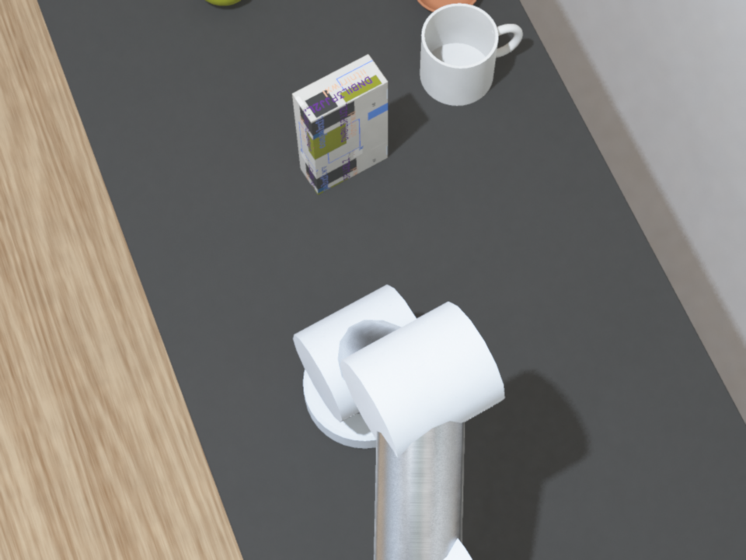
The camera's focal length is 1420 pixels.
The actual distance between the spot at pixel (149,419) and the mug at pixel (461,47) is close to 0.99 metres.
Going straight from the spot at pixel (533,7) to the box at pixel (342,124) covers 1.16 metres.
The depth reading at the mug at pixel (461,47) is 1.74 metres.
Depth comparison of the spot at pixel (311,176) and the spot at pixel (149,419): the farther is the spot at pixel (149,419).
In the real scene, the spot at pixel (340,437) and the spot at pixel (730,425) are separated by 0.42 metres, point to point.
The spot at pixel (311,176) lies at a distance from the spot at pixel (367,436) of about 0.32 metres.
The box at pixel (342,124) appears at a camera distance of 1.55 metres.
